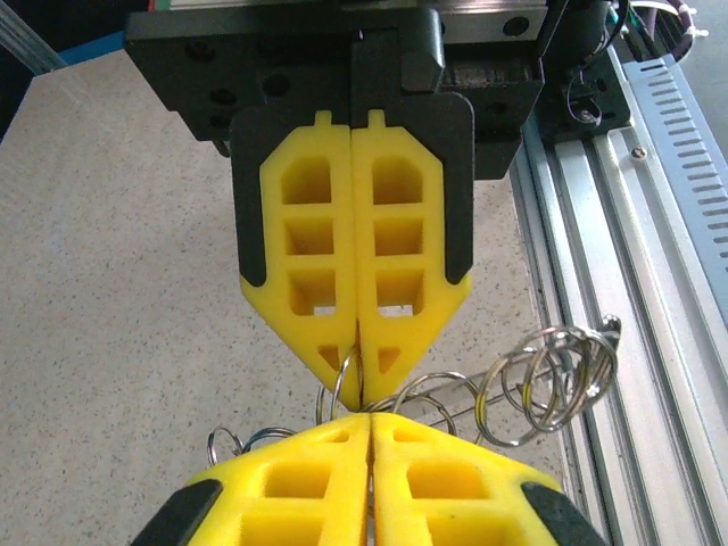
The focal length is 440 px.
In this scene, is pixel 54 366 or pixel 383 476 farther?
pixel 54 366

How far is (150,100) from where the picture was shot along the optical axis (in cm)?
59.0

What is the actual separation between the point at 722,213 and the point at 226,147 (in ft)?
1.12

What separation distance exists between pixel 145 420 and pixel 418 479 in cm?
37.2

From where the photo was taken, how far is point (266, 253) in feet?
0.31

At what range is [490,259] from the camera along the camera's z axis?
346 mm

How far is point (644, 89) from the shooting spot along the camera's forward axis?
37.3 centimetres

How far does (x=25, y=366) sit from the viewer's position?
44.2 cm

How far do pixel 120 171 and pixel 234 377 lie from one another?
0.34 m

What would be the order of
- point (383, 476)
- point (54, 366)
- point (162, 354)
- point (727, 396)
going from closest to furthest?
point (383, 476), point (727, 396), point (162, 354), point (54, 366)

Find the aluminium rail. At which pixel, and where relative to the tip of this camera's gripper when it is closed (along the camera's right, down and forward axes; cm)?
[637, 228], offset (20.0, -6.7, 23.0)

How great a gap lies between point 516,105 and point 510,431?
0.756 feet

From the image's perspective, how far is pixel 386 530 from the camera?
2.09 inches

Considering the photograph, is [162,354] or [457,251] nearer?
[457,251]

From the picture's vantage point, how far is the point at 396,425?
82 mm

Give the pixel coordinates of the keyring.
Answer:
(449,396)

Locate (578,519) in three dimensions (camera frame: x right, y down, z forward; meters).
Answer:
(0.027, 0.031, 0.055)

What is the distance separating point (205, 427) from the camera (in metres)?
0.35

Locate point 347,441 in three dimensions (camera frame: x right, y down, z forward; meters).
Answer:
(-0.003, 0.029, 0.076)
